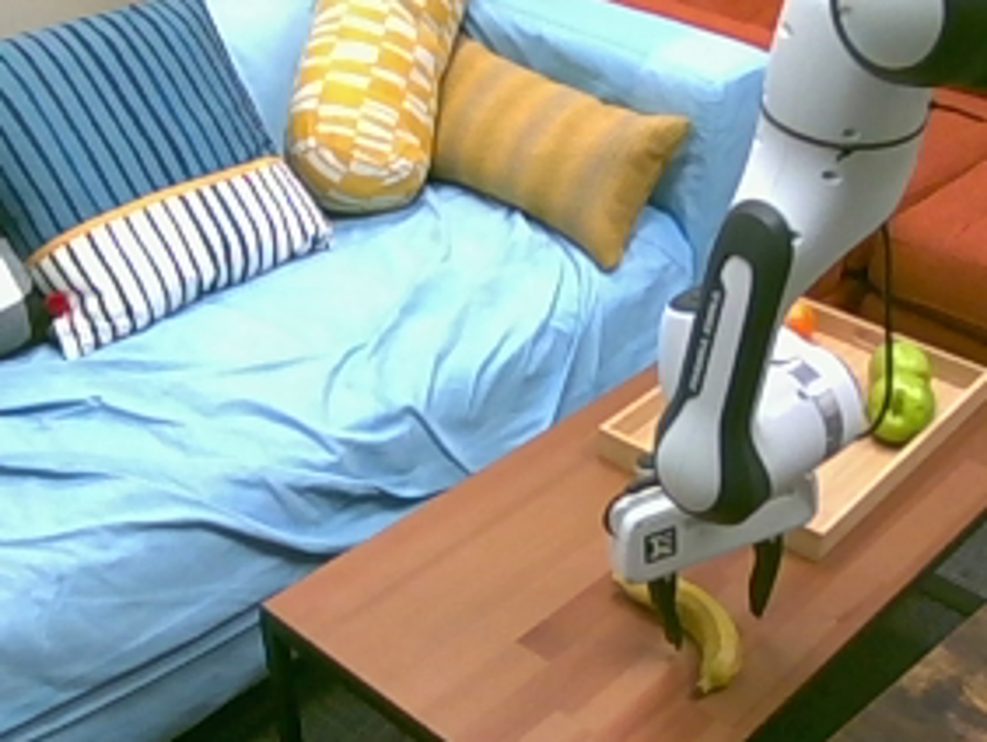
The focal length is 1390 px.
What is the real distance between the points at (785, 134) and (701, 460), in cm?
24.3
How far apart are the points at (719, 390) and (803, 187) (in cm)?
15.8
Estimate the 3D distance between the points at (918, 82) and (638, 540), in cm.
46.3
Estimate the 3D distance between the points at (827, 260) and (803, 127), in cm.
9.3
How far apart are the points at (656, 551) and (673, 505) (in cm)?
4.5
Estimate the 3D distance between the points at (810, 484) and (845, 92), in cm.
43.8
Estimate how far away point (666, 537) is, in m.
1.208
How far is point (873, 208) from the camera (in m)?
0.941
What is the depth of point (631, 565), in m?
1.202
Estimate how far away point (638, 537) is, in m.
1.191
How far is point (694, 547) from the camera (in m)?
1.223
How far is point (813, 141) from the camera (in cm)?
91.5
